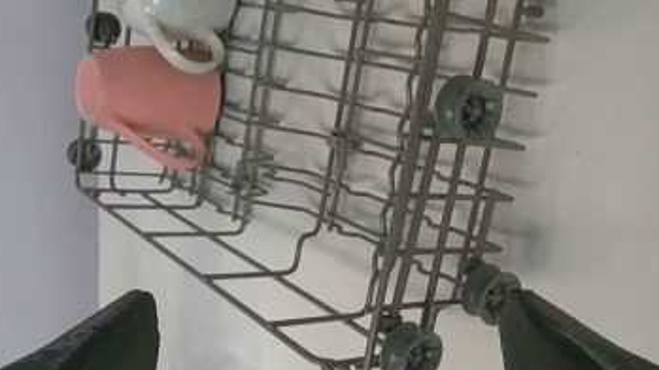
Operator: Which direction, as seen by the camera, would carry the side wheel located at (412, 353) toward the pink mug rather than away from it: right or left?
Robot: left
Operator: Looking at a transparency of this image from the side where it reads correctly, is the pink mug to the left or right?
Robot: left
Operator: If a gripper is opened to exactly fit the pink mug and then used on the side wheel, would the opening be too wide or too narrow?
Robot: too wide
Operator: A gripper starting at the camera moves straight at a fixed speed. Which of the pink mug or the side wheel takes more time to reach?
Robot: the pink mug
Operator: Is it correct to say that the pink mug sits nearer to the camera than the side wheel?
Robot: no
